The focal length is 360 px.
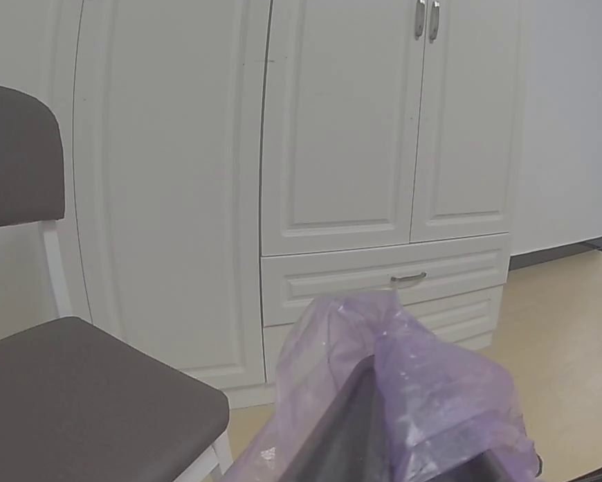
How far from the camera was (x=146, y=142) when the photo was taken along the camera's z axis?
725 millimetres

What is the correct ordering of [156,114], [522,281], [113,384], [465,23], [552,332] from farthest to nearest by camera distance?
[522,281]
[552,332]
[465,23]
[156,114]
[113,384]

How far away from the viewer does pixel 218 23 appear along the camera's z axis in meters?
0.677

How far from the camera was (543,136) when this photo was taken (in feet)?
5.286

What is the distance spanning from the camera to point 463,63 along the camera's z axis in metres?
0.825

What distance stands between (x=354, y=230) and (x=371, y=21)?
519mm

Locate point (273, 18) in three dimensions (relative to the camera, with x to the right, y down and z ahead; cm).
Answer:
(-7.9, -47.4, 69.5)

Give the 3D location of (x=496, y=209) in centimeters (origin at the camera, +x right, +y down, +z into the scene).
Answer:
(60.1, -8.5, 100.0)

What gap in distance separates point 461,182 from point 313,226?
1.465 feet

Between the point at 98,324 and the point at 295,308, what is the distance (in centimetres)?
46.9

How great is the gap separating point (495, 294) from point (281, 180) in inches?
32.06

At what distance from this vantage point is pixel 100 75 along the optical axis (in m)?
0.660

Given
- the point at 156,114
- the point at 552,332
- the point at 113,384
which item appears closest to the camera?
the point at 113,384

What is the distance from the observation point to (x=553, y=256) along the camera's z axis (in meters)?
1.915

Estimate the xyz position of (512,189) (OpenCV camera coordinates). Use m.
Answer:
(0.659, -0.148, 0.988)

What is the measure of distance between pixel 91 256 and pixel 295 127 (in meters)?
0.533

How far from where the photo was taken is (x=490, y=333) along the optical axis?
1.161m

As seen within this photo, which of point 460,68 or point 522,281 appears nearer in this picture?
point 460,68

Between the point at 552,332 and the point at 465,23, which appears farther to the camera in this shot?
the point at 552,332

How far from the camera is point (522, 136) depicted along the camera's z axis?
0.937m

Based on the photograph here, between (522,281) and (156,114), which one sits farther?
(522,281)

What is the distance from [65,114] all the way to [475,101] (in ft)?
3.312

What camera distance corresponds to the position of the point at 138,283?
81.3cm
